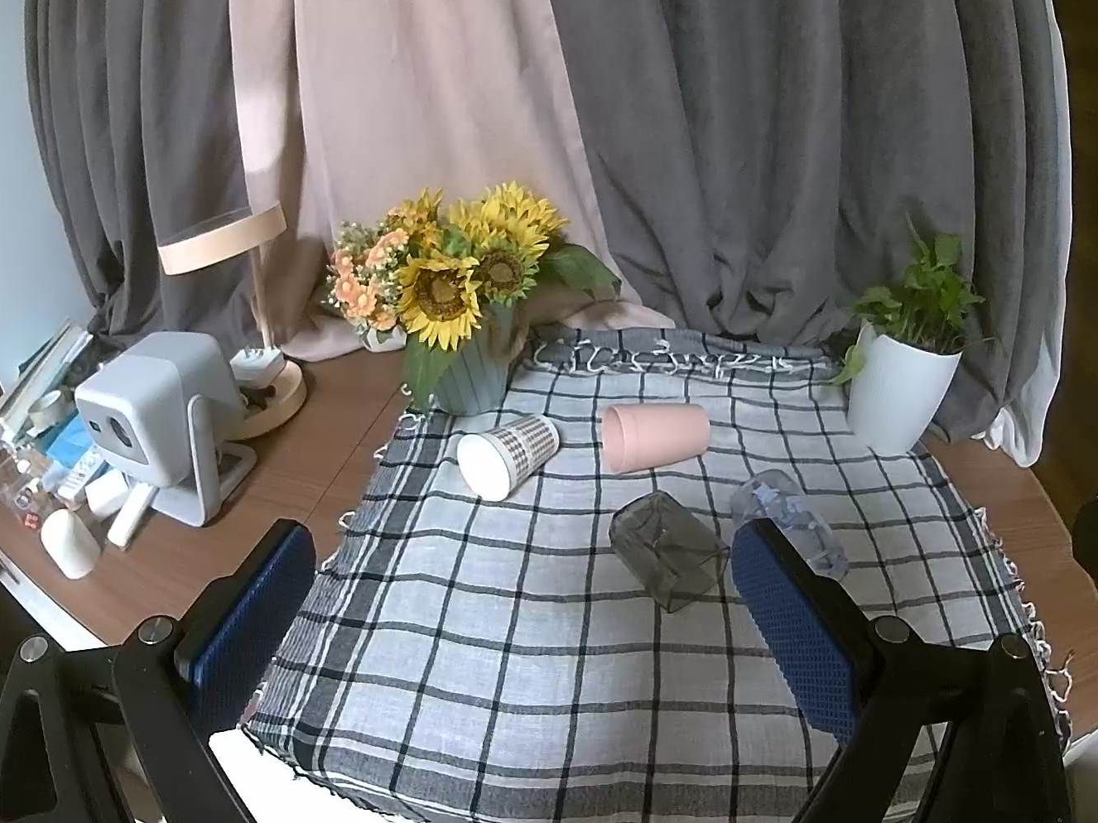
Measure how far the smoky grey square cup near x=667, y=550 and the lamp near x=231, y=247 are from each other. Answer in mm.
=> 568 mm.
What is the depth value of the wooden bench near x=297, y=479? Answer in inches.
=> 22.0 in.
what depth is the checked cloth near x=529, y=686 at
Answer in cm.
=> 33.8 cm.
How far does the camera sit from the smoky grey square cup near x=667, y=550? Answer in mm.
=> 442 mm.
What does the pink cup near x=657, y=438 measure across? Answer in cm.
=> 7.0 cm.
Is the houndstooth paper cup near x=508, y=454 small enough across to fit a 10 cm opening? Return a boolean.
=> True
